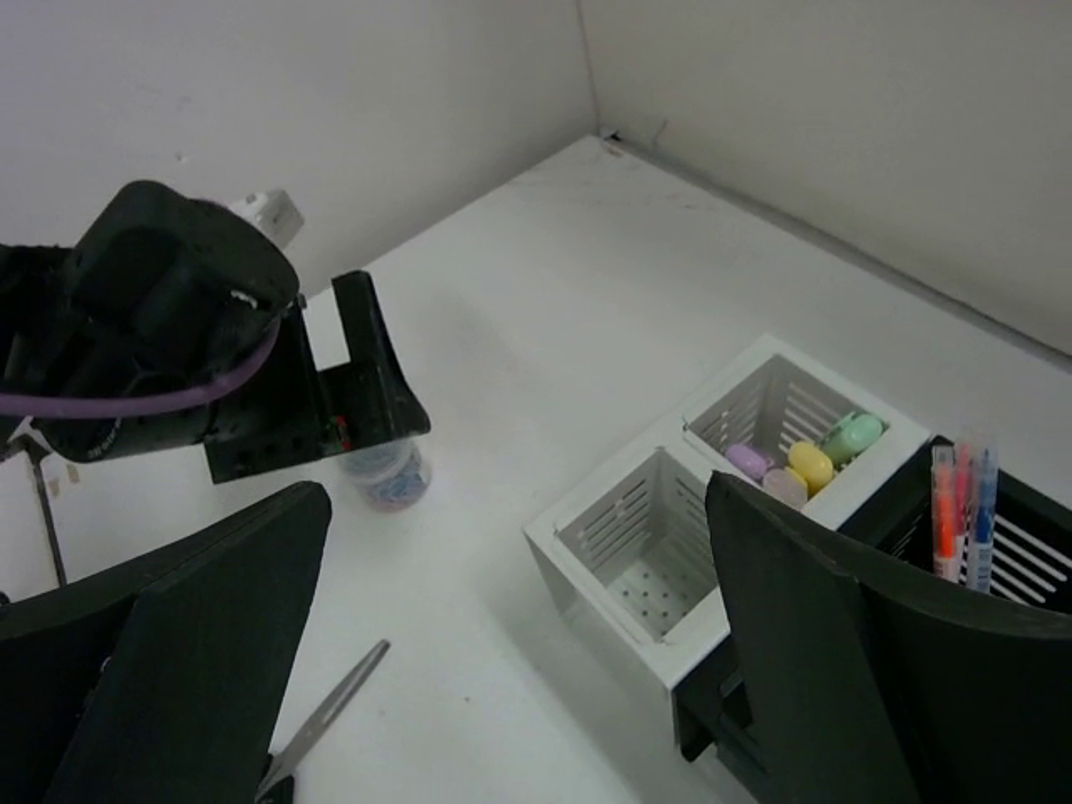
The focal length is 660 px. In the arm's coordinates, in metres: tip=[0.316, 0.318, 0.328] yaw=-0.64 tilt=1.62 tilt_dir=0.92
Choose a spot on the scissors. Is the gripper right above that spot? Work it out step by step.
Scissors: at (329, 711)
Going straight down, the gripper lands at: (625, 799)
Error right in the image: about -0.187 m
Error up in the image: about 0.059 m
Image right, in the arm's axes = (cos(yaw), sin(yaw)) = (cos(-0.64), sin(-0.64)) = (0.802, -0.597)
Image up, in the arm's axes = (-sin(yaw), cos(yaw)) = (0.597, 0.802)
Move = error right * image right + error up * image up = -0.187 * (0.802, -0.597) + 0.059 * (0.597, 0.802) = (-0.115, 0.159) m
New position = tip + move = (0.316, 0.318) + (-0.115, 0.159) = (0.201, 0.477) m
Distance to move = sqrt((-0.115)^2 + 0.159^2) = 0.196 m
Lined up (within 0.02 m)? 0.196 >= 0.02, so no
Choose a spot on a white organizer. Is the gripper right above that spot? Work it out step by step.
White organizer: at (623, 548)
Going straight down, the gripper lands at: (625, 799)
Error right in the image: about 0.016 m
Error up in the image: about 0.121 m
Image right, in the arm's axes = (cos(yaw), sin(yaw)) = (cos(-0.64), sin(-0.64)) = (0.802, -0.597)
Image up, in the arm's axes = (-sin(yaw), cos(yaw)) = (0.597, 0.802)
Move = error right * image right + error up * image up = 0.016 * (0.802, -0.597) + 0.121 * (0.597, 0.802) = (0.085, 0.087) m
New position = tip + move = (0.316, 0.318) + (0.085, 0.087) = (0.401, 0.405) m
Distance to move = sqrt(0.085^2 + 0.087^2) = 0.122 m
Lined up (within 0.02 m)? 0.122 >= 0.02, so no
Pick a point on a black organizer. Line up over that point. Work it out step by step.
Black organizer: at (1032, 528)
Going straight down, the gripper lands at: (625, 799)
Error right in the image: about 0.205 m
Error up in the image: about 0.074 m
Image right, in the arm's axes = (cos(yaw), sin(yaw)) = (cos(-0.64), sin(-0.64)) = (0.802, -0.597)
Image up, in the arm's axes = (-sin(yaw), cos(yaw)) = (0.597, 0.802)
Move = error right * image right + error up * image up = 0.205 * (0.802, -0.597) + 0.074 * (0.597, 0.802) = (0.209, -0.063) m
New position = tip + move = (0.316, 0.318) + (0.209, -0.063) = (0.525, 0.255) m
Distance to move = sqrt(0.209^2 + (-0.063)^2) = 0.218 m
Lined up before moving (within 0.02 m)? 0.218 >= 0.02, so no
